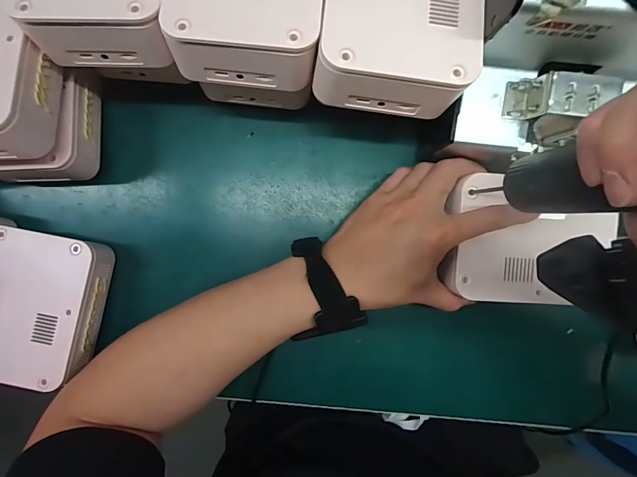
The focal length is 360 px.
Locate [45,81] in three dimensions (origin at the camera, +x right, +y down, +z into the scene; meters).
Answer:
(-0.197, -0.114, 0.238)

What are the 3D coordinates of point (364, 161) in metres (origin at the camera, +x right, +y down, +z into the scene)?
(0.041, -0.073, 0.338)

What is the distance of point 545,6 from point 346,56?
4.00 inches

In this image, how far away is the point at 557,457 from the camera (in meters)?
1.195

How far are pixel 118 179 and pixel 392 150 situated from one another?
0.856ft

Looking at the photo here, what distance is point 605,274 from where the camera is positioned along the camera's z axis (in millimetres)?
200

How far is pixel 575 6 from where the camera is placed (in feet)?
0.638

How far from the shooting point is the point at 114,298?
330 millimetres

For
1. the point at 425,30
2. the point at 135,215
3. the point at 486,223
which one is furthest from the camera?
the point at 135,215

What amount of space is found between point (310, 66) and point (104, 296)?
269 millimetres

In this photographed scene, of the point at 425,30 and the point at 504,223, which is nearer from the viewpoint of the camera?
the point at 425,30

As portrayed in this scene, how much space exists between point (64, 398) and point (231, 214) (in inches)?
7.86

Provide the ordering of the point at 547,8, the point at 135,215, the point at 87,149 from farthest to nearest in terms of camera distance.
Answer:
1. the point at 135,215
2. the point at 87,149
3. the point at 547,8

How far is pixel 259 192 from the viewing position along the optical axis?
334 millimetres

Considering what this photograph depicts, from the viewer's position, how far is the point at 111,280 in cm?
32.5

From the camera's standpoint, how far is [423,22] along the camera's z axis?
224 millimetres

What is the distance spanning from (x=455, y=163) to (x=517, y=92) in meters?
0.059

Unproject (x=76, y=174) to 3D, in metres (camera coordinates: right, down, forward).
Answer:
(-0.210, -0.056, 0.289)

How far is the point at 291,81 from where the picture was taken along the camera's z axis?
0.800 feet

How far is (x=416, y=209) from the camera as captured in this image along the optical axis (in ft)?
0.874

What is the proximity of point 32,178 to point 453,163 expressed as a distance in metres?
0.361

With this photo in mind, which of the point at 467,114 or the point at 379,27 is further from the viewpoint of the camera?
the point at 467,114

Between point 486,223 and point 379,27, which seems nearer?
point 379,27
